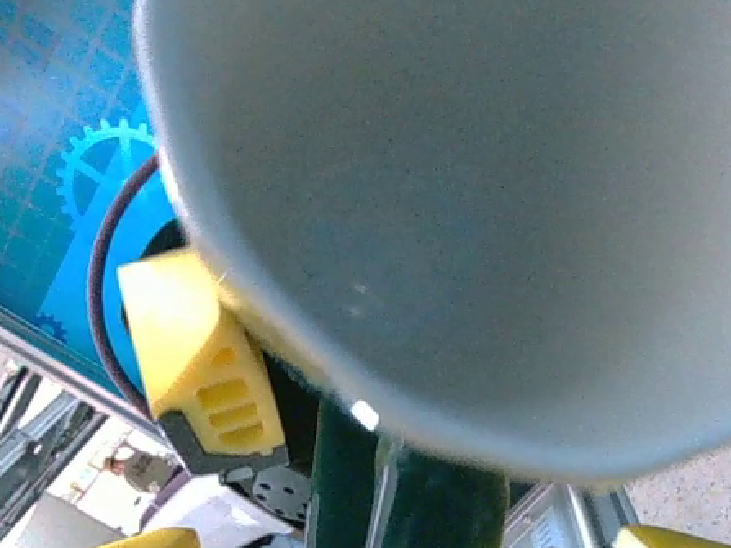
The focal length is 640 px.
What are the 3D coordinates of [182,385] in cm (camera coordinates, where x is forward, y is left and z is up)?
(13.1, 3.7, -2.3)

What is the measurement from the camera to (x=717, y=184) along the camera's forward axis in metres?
0.086

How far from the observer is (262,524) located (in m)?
0.377

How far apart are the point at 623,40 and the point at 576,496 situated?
0.652 metres

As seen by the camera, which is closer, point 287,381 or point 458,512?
point 458,512

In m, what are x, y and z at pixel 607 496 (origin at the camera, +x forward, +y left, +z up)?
(0.608, -0.240, -0.220)

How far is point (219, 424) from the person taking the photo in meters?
0.144

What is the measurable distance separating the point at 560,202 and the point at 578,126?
1.1 centimetres

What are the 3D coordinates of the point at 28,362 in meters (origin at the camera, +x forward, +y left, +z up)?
(0.731, 0.380, -0.100)

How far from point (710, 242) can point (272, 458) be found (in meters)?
0.120

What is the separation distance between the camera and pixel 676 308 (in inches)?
3.10

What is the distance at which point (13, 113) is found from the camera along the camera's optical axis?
66.6cm

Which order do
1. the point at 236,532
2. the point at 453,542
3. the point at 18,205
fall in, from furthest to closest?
the point at 18,205, the point at 236,532, the point at 453,542

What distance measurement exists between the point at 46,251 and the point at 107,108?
0.177m

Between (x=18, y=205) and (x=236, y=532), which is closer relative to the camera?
(x=236, y=532)

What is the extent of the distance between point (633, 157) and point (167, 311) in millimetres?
93

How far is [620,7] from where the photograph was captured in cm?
8.9

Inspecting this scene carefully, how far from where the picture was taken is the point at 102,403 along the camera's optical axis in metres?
0.721

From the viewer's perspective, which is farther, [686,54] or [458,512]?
[686,54]

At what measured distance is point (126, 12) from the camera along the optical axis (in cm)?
61.8

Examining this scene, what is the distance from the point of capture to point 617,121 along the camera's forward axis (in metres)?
0.092

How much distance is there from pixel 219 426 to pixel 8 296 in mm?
698

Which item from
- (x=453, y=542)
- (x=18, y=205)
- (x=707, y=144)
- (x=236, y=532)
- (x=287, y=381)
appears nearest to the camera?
(x=453, y=542)
